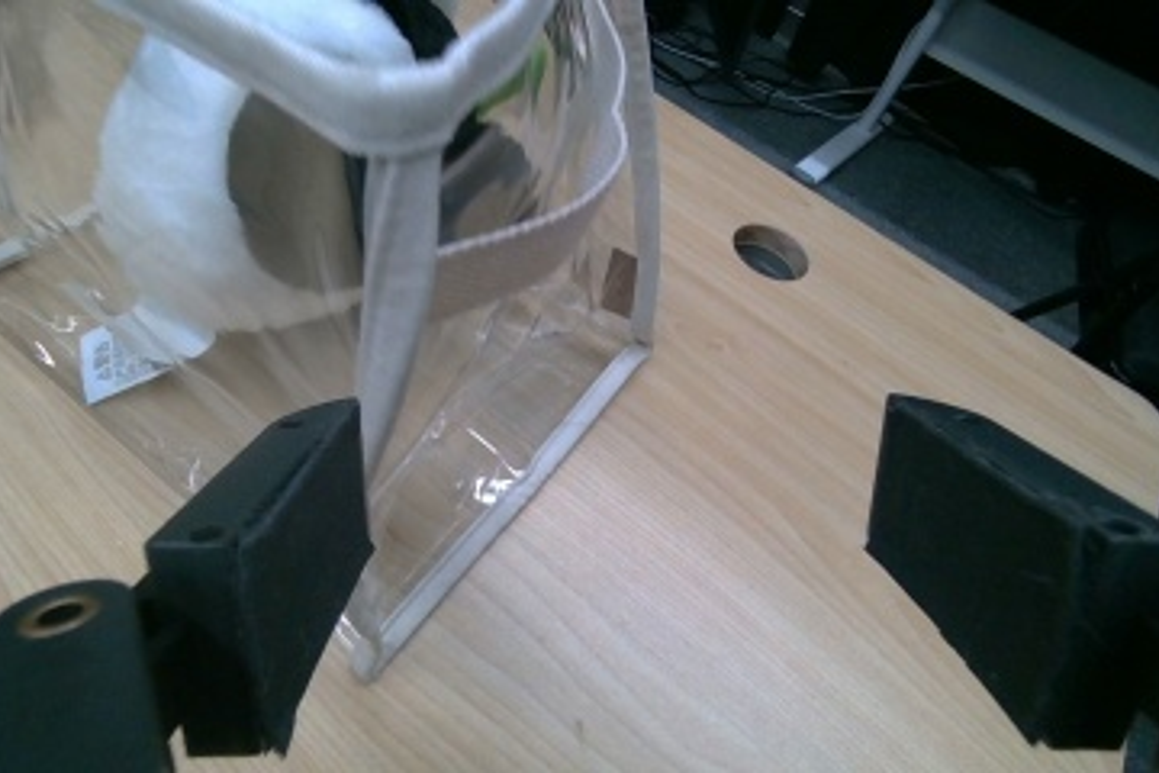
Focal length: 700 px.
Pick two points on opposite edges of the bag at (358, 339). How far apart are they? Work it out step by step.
Real span: about 27.8 cm
Edge pixels: (11, 339), (648, 339)
Apparent span = 648 - 11 = 637 px
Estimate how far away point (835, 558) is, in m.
0.307
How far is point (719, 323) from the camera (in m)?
0.379
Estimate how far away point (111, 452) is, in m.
0.263
